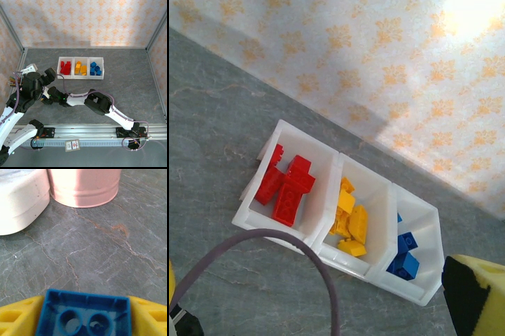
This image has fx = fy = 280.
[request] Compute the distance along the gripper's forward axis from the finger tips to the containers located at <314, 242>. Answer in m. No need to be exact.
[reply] Roughly 0.25 m.
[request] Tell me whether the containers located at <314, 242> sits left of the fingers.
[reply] No
